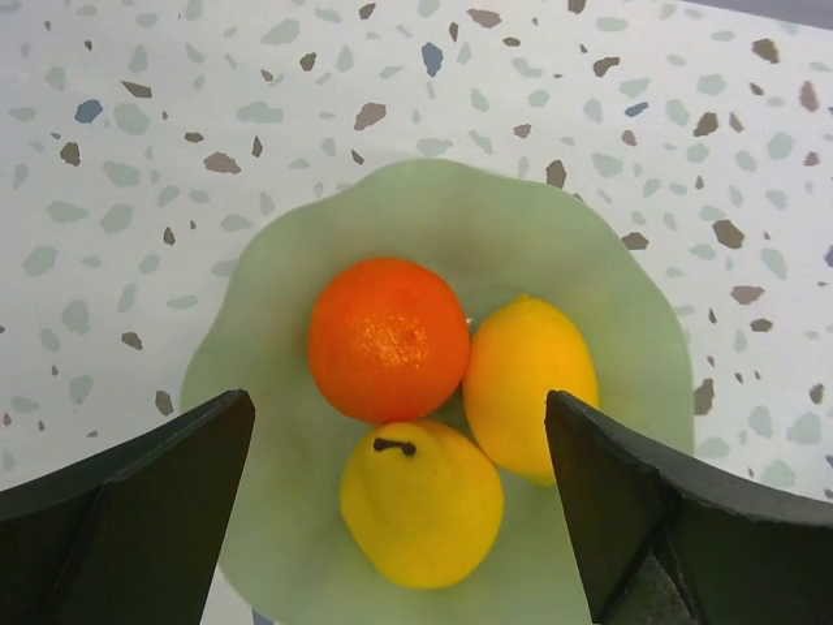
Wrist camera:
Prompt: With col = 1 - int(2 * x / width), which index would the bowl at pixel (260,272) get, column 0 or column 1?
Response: column 1

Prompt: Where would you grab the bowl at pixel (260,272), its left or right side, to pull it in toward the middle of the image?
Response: right

